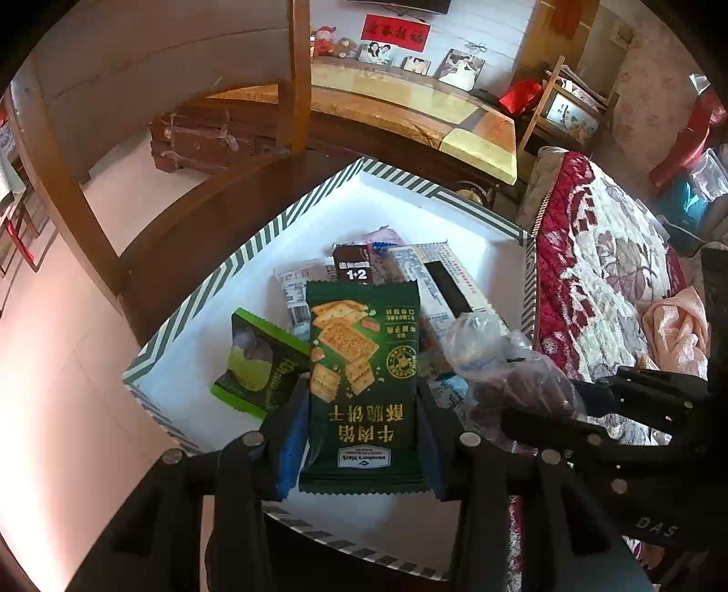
Estimate the distance that separates the cracker pack at x=361, y=387 and the box at x=255, y=255. Reply in plain English. Answer: Around 15 centimeters.
Quick one: depth of the box at x=255, y=255? Reply in plain English. Answer: The depth is 21 centimeters.
If I'm looking through this camera, how far away is the spot at x=132, y=392? Reply in plain English. Answer: It's roughly 12 centimeters from the lens.
Which is closer to where the photo was taken from, the spot at x=491, y=334 or the spot at x=368, y=491? Reply in plain English. Answer: The spot at x=368, y=491 is nearer the lens.
Where along the depth axis is the cracker pack at x=361, y=387, counting from the camera? Reply in plain English. Answer: The depth is 11 centimeters.
